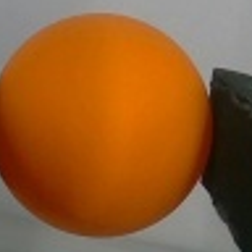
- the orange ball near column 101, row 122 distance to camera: 3 inches
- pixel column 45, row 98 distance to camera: 3 inches
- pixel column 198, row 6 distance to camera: 10 inches
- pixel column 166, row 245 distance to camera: 10 inches
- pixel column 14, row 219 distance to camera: 10 inches
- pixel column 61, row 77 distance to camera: 3 inches
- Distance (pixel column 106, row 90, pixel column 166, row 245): 8 inches
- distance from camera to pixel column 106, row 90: 3 inches
